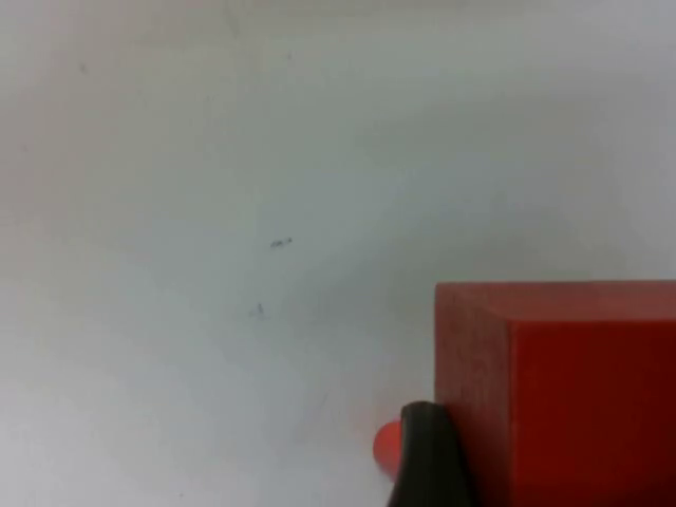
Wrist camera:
Of the point at (653, 135) and the point at (88, 359), the one in front from the camera's view is the point at (88, 359).
From the lens, the point at (595, 329) is about 0.08 m away.
The camera is separated from the point at (667, 419) by 0.08 m.
The depth at the point at (165, 326) is 0.33 m.
